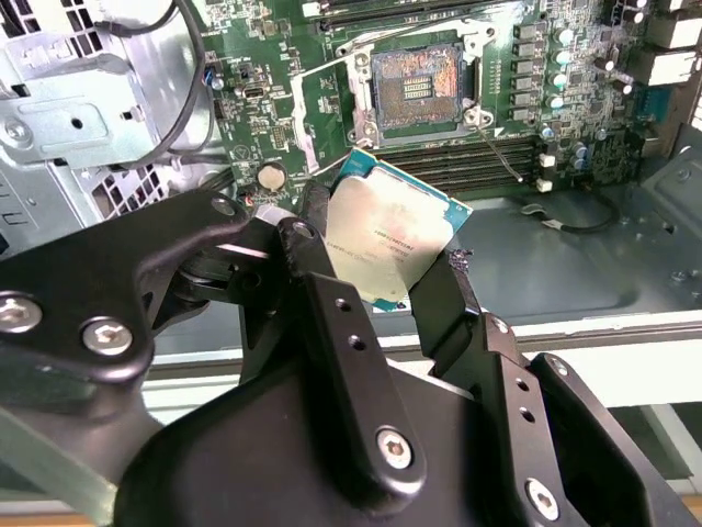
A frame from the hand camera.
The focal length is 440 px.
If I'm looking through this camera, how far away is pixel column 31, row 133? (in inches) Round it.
9 inches.

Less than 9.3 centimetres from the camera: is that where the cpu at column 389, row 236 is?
No.

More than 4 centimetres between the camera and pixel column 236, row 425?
Yes.

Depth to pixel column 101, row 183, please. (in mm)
273 millimetres.

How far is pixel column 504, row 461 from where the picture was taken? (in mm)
71 millimetres.

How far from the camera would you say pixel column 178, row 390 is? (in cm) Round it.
25 centimetres.

